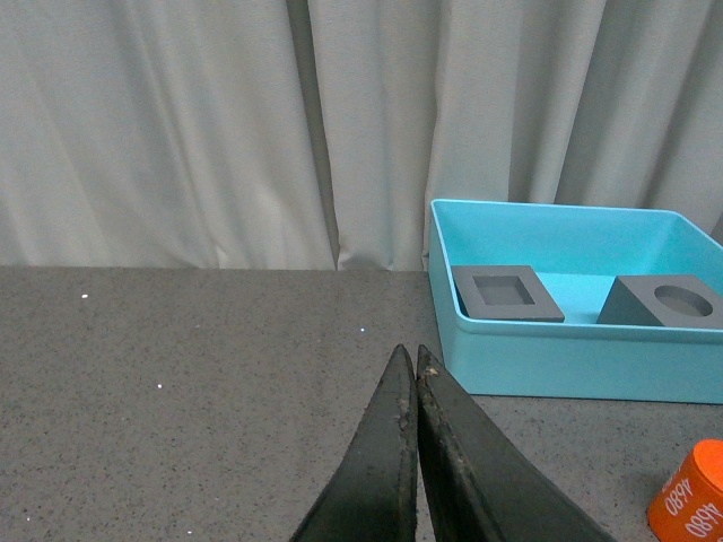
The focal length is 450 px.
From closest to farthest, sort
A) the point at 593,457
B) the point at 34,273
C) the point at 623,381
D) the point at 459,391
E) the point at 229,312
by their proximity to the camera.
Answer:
the point at 459,391
the point at 593,457
the point at 623,381
the point at 229,312
the point at 34,273

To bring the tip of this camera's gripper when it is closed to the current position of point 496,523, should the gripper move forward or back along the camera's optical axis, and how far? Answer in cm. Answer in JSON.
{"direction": "back", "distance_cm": 4.5}

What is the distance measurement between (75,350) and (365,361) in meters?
0.31

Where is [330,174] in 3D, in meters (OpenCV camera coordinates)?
(-0.037, -0.126, 0.549)

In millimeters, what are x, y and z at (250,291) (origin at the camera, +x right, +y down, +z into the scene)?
(-141, 18, 575)

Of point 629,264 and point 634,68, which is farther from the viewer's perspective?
point 629,264

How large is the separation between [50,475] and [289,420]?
193mm

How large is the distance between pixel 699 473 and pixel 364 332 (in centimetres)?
31.8

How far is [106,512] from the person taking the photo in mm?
334

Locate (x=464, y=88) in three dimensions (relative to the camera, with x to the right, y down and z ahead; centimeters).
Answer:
(11.2, -20.3, 48.2)

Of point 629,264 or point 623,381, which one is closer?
point 623,381

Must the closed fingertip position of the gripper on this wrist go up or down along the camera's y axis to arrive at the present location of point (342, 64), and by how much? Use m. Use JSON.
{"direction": "up", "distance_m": 0.234}

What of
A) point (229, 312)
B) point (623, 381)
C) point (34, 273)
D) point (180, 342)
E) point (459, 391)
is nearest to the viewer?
point (459, 391)

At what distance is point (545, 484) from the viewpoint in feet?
0.20

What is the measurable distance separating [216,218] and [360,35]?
0.28m

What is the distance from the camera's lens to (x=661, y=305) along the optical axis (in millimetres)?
433

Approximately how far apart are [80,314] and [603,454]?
22.37 inches

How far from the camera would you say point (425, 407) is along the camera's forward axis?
82 millimetres

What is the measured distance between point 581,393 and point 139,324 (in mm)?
477

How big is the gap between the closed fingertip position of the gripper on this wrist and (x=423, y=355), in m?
0.008

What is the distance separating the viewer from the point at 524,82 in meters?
0.50

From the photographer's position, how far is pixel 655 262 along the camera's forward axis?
1.976 feet

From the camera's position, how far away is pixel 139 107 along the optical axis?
497 mm

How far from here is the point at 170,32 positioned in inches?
17.87

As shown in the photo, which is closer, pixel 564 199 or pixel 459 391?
pixel 459 391

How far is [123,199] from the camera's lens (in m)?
0.55

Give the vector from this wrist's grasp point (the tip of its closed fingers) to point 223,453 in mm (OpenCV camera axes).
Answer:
(-127, 130, 277)
